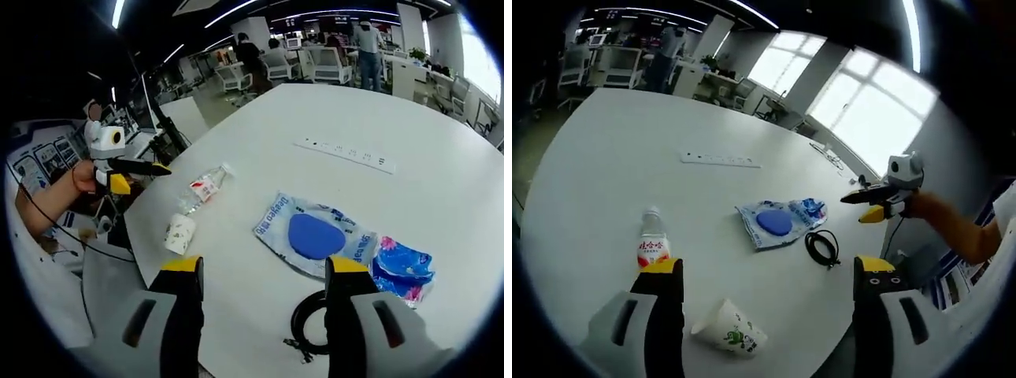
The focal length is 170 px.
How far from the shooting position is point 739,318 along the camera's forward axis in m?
0.155

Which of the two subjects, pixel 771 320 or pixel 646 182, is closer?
pixel 771 320

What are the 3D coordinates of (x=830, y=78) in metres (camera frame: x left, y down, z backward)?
(-1.133, -1.963, -2.362)

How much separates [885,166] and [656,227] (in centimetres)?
258.3

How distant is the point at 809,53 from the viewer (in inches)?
103.31

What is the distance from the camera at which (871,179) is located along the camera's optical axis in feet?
6.747

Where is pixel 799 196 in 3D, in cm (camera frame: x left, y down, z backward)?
(-11.4, 3.4, -59.7)

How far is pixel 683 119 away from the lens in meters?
0.566

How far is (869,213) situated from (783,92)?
135.08 inches

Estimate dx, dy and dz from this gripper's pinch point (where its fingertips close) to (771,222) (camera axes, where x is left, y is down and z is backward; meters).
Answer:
(-0.012, 0.036, -0.269)

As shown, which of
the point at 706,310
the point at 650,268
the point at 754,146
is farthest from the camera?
the point at 754,146

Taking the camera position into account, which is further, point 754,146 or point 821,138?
point 821,138

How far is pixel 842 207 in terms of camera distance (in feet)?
2.527

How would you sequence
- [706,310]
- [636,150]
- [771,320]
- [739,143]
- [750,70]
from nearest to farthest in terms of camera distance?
1. [706,310]
2. [771,320]
3. [636,150]
4. [739,143]
5. [750,70]

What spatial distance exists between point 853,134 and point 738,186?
2.458m

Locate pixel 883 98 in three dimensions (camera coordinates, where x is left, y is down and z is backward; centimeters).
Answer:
(-178.6, -138.7, -183.6)

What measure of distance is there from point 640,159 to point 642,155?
0.069ft

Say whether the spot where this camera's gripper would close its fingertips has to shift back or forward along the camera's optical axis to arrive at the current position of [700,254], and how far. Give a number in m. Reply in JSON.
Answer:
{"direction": "forward", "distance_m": 0.127}

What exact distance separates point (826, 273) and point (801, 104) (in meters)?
3.089

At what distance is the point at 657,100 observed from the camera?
57.8 cm

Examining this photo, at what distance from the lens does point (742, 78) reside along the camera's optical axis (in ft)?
9.497

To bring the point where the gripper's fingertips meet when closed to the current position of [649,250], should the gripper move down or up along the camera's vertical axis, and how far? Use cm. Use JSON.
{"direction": "down", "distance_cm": 2.9}

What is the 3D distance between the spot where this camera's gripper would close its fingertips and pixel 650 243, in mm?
157

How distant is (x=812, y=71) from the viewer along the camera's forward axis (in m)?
2.572

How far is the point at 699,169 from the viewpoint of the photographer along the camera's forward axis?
0.410 m

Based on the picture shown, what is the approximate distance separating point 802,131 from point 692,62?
327.4 cm

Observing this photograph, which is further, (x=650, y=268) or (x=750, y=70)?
(x=750, y=70)
